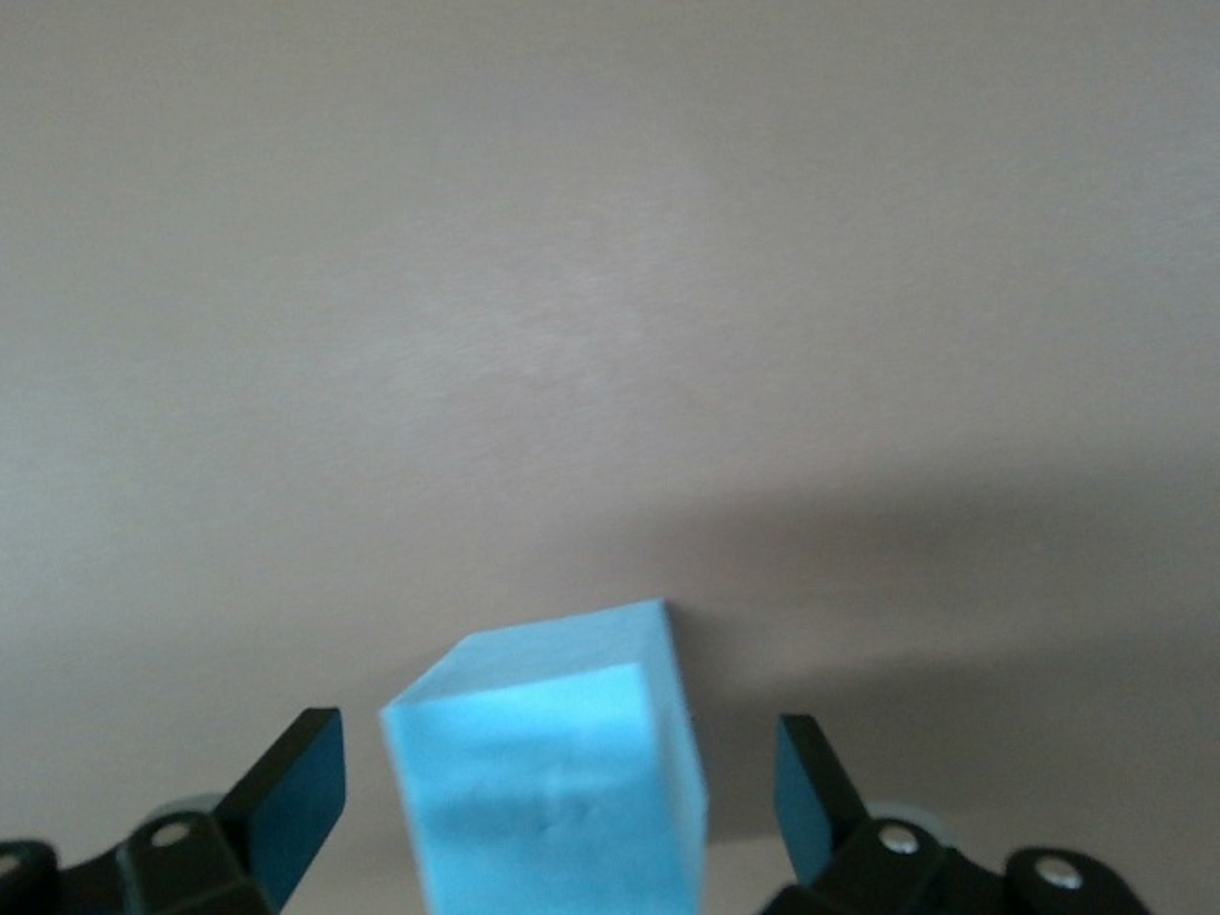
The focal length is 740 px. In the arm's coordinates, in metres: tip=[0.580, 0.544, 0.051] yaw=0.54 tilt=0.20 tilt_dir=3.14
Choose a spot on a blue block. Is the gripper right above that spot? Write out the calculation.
Blue block: pixel (544, 753)
Where the gripper would land: (566, 729)
Gap right in the image ≈ 0.000 m
Gap up in the image ≈ 0.001 m
Image right, in the arm's axes = (cos(yaw), sin(yaw)) = (cos(0.54), sin(0.54)) = (0.858, 0.514)
Image up, in the arm's axes = (-sin(yaw), cos(yaw)) = (-0.514, 0.858)
Move = gap right × image right + gap up × image up = 0.000 × (0.858, 0.514) + 0.001 × (-0.514, 0.858) = (-0.001, 0.001) m
Target = tip + move = (0.580, 0.544) + (-0.001, 0.001) = (0.579, 0.545) m
Distance to move = √((-0.001)² + 0.001²) = 0.001 m
Lined up (within 0.02 m)? 0.001 < 0.02, so yes
